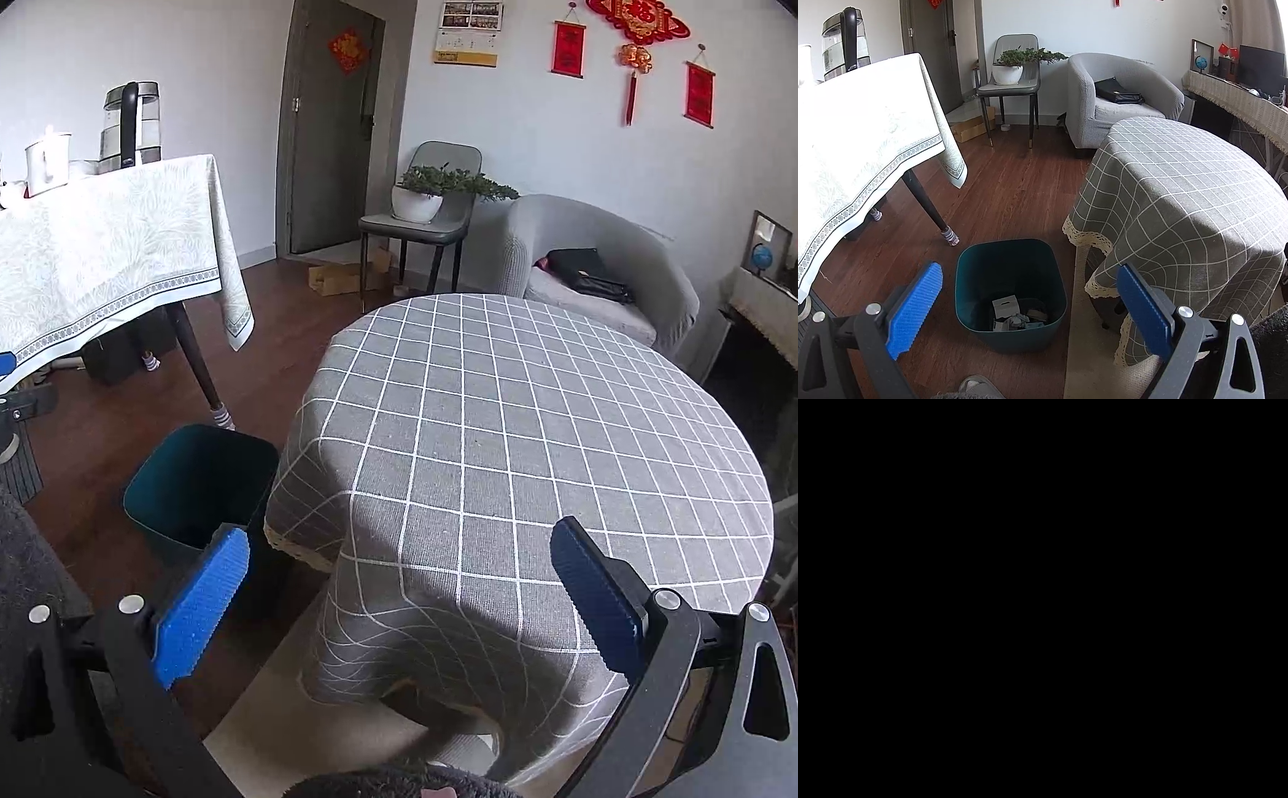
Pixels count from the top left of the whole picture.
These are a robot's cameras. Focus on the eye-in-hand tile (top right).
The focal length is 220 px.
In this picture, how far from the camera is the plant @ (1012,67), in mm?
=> About 1289 millimeters from the camera.
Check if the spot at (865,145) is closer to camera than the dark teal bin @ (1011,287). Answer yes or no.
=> yes
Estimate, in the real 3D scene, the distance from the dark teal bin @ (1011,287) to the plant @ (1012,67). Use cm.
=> Close to 133.1 centimeters.
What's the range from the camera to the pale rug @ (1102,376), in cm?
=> That's 46.1 centimeters.
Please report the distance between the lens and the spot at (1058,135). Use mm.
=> Looks like 1706 millimeters.
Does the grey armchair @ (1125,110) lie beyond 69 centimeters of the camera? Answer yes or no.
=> yes
